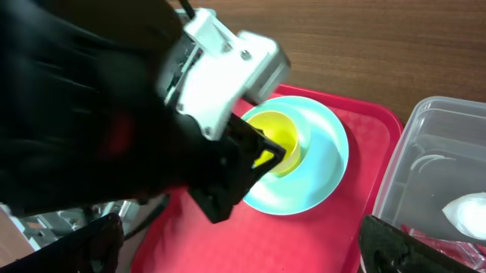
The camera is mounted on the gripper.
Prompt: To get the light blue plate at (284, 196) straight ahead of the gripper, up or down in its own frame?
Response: Down.

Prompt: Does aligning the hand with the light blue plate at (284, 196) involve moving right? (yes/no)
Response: Yes.

